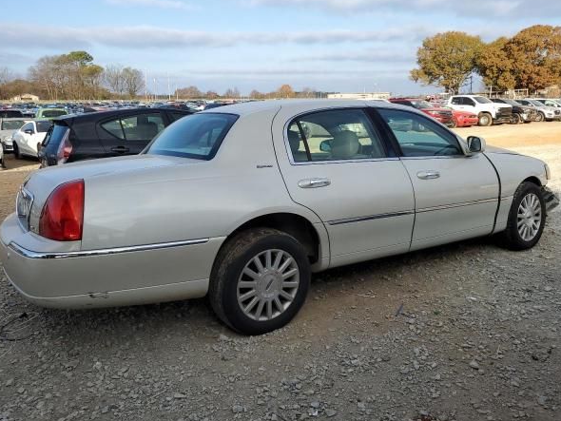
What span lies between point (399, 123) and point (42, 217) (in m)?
2.89

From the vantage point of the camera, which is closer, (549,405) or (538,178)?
(549,405)

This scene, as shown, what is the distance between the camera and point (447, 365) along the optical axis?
125 inches

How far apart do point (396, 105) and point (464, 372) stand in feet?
7.71

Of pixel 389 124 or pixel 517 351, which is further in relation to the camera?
pixel 389 124

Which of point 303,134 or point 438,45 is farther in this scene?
point 438,45

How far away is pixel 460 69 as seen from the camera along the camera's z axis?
63.6 meters

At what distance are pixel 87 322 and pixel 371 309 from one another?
6.94 feet

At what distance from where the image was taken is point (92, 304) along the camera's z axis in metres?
3.11

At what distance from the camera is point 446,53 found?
205 ft

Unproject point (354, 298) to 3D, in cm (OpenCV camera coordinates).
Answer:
(59, 71, 418)

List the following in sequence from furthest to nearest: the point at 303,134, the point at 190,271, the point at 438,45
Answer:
the point at 438,45 > the point at 303,134 > the point at 190,271

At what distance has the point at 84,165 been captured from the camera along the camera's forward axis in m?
3.60

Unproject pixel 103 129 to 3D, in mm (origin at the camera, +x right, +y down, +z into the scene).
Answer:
(-2716, -1237, 7982)

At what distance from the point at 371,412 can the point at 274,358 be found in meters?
0.77

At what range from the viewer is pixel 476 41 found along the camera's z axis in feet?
207

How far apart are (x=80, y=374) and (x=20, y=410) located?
15.8 inches

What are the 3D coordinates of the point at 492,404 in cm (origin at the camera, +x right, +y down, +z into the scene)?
(113, 104, 277)

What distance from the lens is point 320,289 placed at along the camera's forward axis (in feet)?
14.4

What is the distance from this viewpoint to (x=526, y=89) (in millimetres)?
57412

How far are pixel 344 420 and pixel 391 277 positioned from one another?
6.83ft

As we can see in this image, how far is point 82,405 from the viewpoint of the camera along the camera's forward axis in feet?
9.31

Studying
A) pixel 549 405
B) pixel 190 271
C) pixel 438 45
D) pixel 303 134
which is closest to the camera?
pixel 549 405
